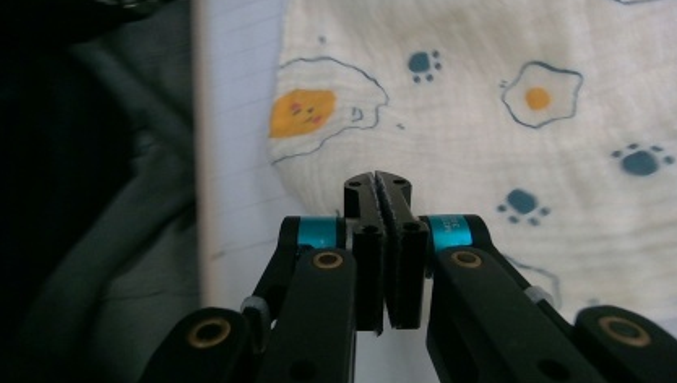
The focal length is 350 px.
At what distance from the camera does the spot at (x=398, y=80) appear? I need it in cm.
~17.6 cm

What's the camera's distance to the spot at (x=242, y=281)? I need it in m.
~0.153 m

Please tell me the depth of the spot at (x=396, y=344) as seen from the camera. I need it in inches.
~5.2 in

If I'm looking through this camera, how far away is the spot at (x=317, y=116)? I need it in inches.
~7.0 in

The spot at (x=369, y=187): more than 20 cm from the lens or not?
No

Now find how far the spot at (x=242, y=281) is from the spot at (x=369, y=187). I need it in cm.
~8.0 cm

